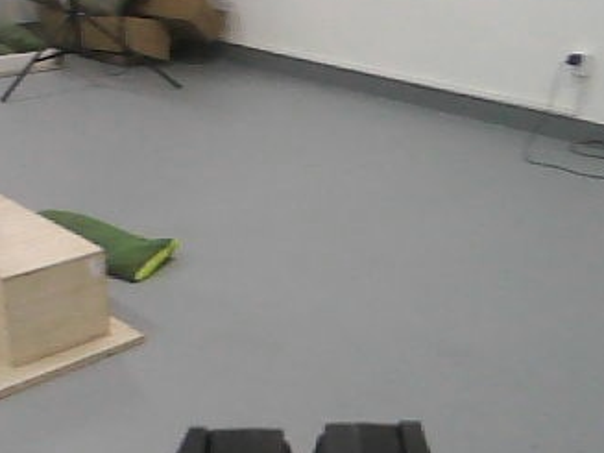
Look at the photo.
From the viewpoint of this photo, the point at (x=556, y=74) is 370 cm away.
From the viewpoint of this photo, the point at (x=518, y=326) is 215 cm away.
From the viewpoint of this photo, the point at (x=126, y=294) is 227 cm away.
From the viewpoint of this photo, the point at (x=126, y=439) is 169 cm away.
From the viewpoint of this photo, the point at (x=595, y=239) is 269 cm away.
